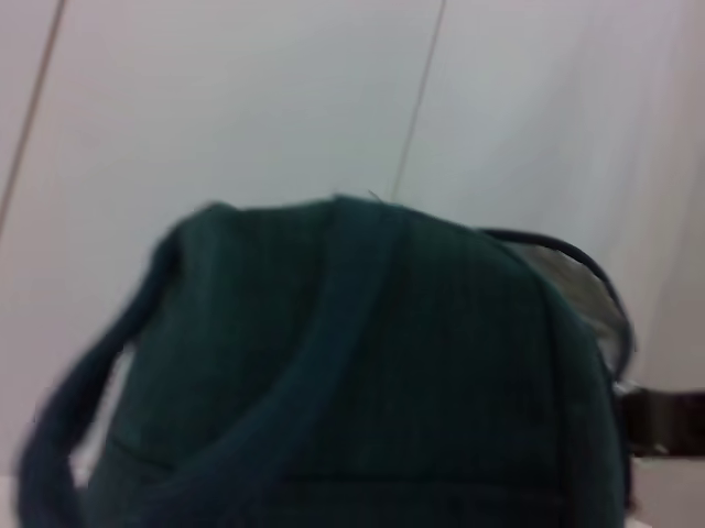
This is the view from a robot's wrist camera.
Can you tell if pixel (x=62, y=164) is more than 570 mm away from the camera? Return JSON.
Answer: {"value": false}
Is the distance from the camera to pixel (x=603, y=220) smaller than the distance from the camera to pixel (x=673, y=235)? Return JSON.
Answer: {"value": true}
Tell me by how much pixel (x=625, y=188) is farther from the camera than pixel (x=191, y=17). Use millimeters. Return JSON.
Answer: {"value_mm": 650}
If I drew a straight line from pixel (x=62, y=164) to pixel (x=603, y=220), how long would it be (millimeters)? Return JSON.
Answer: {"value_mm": 885}
